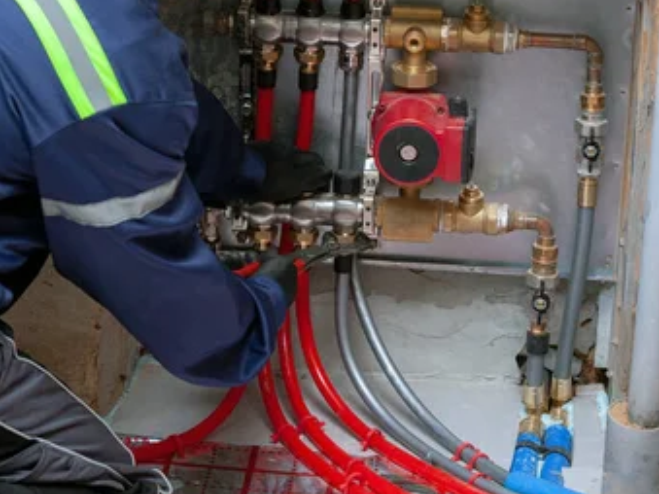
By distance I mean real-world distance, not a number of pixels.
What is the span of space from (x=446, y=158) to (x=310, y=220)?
225 millimetres

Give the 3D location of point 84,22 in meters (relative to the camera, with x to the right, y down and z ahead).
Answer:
(-0.24, -0.22, 1.47)

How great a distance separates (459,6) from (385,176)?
310mm

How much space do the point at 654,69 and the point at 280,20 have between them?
0.55 m

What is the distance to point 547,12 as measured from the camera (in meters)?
2.21

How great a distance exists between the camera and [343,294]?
2.30m

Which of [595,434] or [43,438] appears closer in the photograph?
[43,438]

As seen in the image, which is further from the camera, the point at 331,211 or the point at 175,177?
the point at 331,211

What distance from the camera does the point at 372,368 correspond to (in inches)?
95.1

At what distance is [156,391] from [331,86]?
1.81 ft

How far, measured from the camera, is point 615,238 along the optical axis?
231 cm

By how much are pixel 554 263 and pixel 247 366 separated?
2.07 feet

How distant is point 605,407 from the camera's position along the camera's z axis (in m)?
2.29

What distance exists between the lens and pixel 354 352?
7.97ft

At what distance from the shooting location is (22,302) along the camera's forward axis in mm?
2154

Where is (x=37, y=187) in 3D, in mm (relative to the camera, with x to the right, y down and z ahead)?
(-312, -64, 1587)

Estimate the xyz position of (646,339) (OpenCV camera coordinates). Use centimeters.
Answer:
(40, 12, 188)

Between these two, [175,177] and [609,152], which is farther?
[609,152]

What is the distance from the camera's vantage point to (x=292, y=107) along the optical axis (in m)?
2.34

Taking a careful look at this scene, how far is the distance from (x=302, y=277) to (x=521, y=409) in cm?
42

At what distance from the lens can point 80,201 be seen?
154 centimetres
